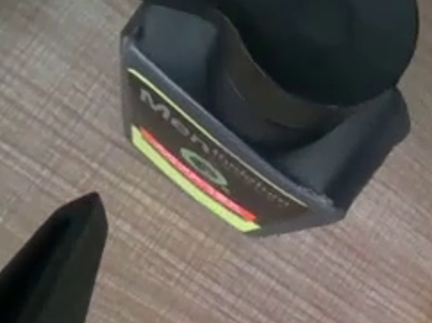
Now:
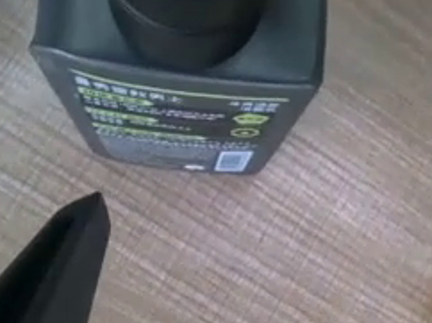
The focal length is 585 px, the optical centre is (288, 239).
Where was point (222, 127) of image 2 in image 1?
moved
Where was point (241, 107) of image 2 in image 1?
moved
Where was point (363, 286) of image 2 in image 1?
[374, 283]
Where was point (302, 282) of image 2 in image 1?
[317, 278]
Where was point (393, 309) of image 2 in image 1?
[401, 307]
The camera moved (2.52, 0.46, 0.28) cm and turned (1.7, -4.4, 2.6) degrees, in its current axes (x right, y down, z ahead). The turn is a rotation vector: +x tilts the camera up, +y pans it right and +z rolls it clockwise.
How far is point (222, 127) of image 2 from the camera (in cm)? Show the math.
Match in image 1: it moved, so can't triangulate
Depth by eye ≈ 16.2 cm
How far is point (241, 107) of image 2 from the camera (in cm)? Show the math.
Match in image 1: it moved, so can't triangulate
Depth by eye ≈ 14.6 cm
